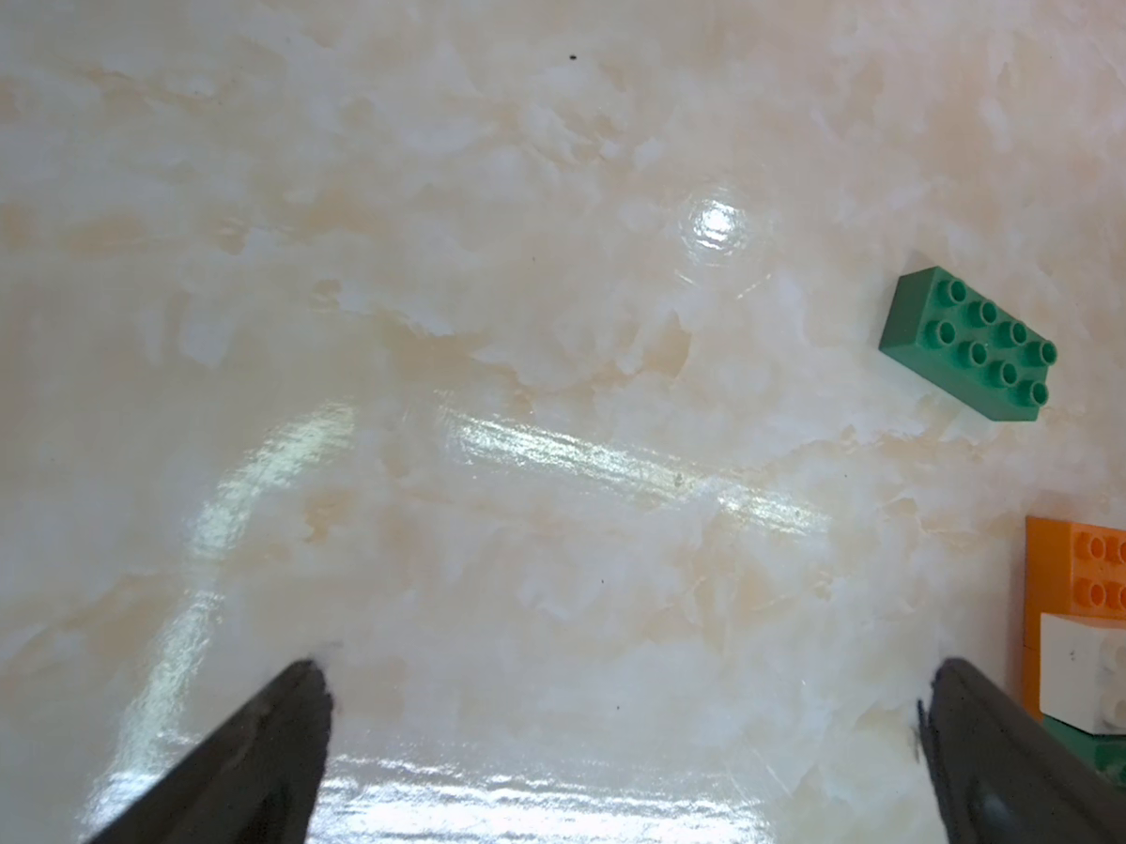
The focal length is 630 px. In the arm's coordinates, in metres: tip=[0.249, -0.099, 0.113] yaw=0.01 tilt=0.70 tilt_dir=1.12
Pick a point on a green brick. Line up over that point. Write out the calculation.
Green brick: at (955, 337)
Where the gripper would land: (517, 562)
Offset right in the picture: about 0.155 m
Offset up in the picture: about 0.067 m
Picture right, in the arm's axes = (cos(yaw), sin(yaw)) = (cos(0.01), sin(0.01)) = (1.000, 0.010)
Picture up, in the arm's axes = (-sin(yaw), cos(yaw)) = (-0.010, 1.000)
Move = offset right * picture right + offset up * picture up = 0.155 * (1.000, 0.010) + 0.067 * (-0.010, 1.000) = (0.154, 0.069) m
Target = tip + move = (0.249, -0.099) + (0.154, 0.069) = (0.403, -0.030) m
Distance to move = sqrt(0.154^2 + 0.069^2) = 0.169 m
Lined up before the move (within 0.02 m)? 0.169 >= 0.02, so no
